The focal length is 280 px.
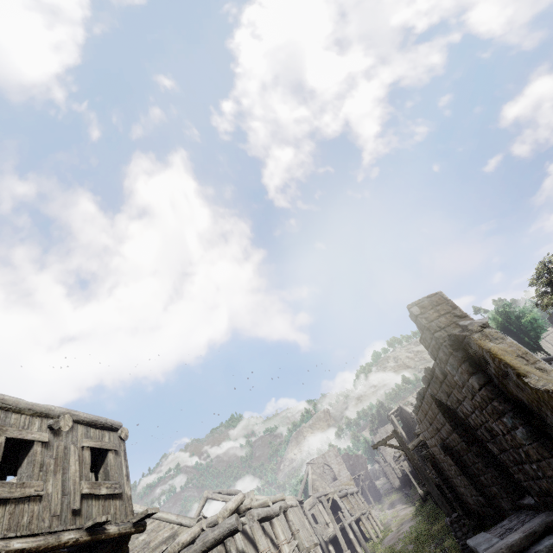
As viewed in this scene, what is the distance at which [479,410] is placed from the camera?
29.9ft

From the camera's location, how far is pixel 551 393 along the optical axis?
19.0 feet

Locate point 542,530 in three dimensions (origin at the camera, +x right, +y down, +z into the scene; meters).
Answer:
(7.50, 7.15, 7.80)

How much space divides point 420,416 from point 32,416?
17258mm

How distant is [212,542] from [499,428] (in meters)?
10.9

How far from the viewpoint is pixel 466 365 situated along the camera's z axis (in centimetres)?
795

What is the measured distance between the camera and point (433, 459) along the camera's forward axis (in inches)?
698

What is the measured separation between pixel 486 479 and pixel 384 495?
64814mm

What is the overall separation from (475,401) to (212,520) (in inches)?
503

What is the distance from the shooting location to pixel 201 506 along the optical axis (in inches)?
850

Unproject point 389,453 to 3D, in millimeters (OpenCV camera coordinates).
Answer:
(26686, 41819, 65438)

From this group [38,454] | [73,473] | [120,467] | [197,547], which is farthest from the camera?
[197,547]

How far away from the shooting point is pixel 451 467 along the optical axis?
46.5 feet

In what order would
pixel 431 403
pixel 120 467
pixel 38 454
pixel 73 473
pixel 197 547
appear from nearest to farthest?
pixel 38 454
pixel 73 473
pixel 120 467
pixel 197 547
pixel 431 403

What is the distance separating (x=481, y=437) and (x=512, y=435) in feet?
10.3

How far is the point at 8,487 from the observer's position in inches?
228

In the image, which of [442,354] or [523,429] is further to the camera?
[442,354]

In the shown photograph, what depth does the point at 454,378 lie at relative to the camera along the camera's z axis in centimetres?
879

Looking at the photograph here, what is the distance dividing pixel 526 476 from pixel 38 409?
14290 mm

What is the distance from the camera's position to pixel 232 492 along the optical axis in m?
24.7

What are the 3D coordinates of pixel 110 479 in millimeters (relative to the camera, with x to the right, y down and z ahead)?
(-4864, 5925, 8086)

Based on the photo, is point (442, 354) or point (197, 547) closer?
point (442, 354)

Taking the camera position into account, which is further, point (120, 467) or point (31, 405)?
point (120, 467)
